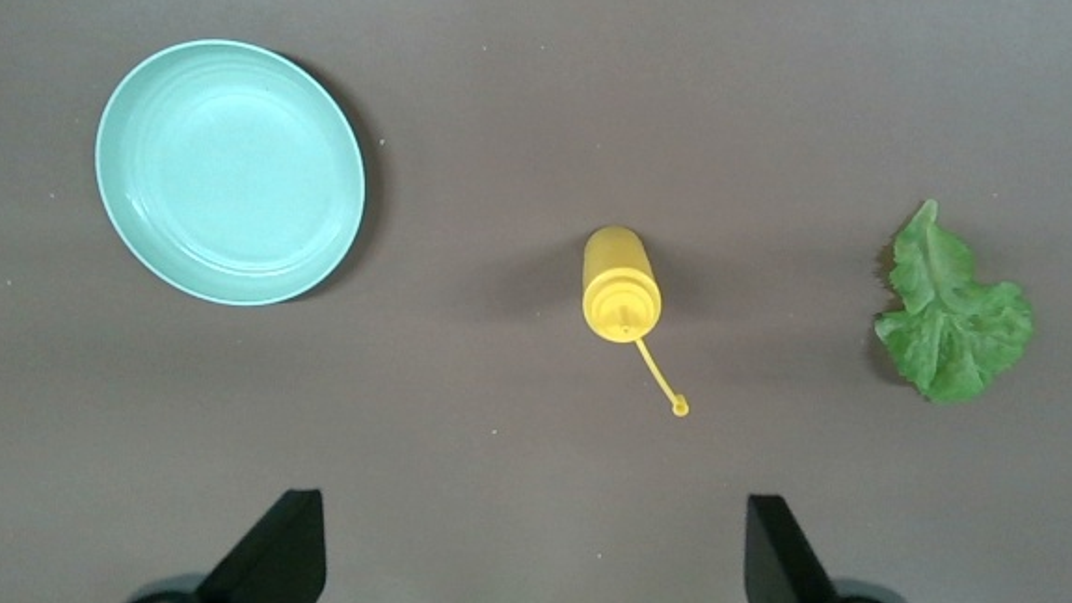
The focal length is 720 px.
Prompt: Edge to edge, how wide is the mint-green plate at x=231, y=172?
A: 199 mm
B: 404 mm
C: 820 mm
D: 1666 mm
Response: A: 199 mm

Prompt: Could you check which is nearer to the camera, the mint-green plate at x=231, y=172 or the yellow squeeze bottle at x=624, y=302?
A: the yellow squeeze bottle
B: the mint-green plate
Response: A: the yellow squeeze bottle

